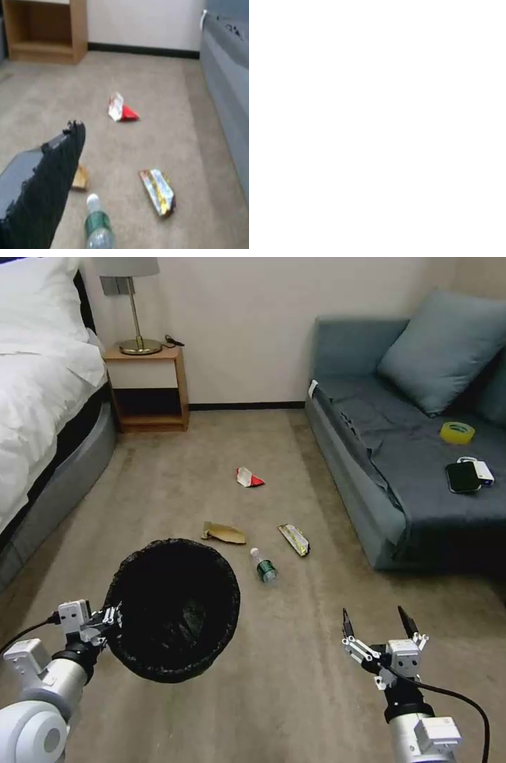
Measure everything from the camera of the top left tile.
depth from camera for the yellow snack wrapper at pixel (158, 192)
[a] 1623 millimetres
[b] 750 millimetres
b
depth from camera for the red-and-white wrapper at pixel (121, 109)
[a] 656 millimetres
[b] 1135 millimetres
b
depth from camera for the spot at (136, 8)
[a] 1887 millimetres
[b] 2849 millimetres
a
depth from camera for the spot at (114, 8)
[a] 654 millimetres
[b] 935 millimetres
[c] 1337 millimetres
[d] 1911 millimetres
d
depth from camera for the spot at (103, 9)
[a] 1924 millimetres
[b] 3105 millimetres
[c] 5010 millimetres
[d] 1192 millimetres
a
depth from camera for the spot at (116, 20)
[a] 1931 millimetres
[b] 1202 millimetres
a
